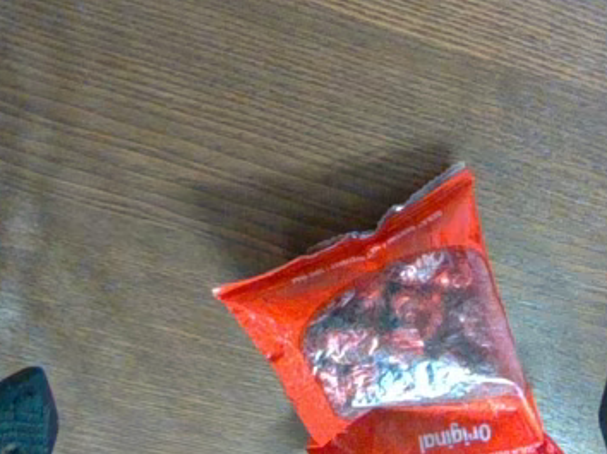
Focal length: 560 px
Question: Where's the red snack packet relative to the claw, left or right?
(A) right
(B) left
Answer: (A)

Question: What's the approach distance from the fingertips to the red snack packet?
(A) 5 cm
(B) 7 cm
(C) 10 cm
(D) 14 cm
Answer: (C)

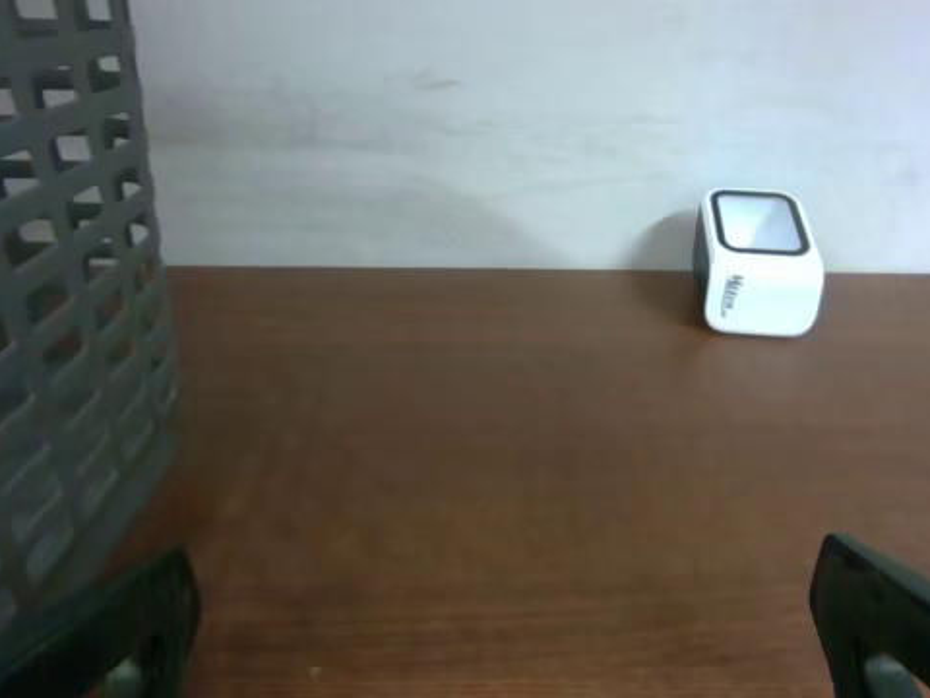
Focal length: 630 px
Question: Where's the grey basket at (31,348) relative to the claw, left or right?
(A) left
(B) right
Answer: (A)

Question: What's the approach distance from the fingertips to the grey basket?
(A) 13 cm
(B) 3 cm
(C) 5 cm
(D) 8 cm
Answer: (A)

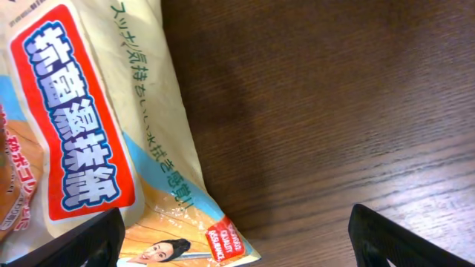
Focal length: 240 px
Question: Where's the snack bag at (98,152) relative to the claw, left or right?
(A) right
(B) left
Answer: (B)

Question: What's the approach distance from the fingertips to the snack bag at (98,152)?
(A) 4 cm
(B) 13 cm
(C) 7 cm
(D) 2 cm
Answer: (D)

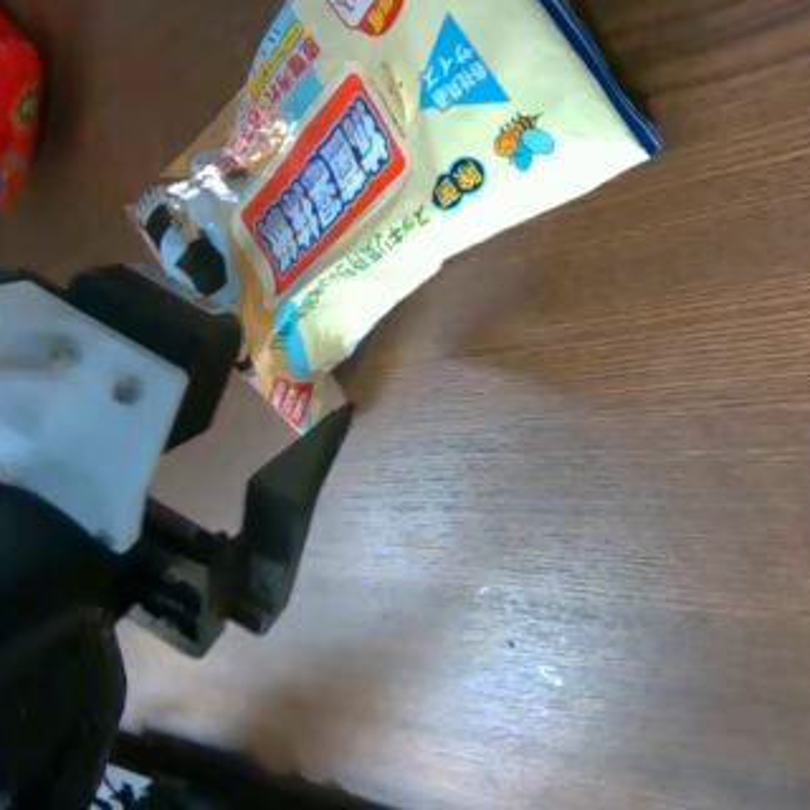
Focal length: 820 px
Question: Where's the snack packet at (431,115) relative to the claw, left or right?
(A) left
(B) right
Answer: (A)

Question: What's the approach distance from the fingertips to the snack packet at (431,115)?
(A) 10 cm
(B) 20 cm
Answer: (B)

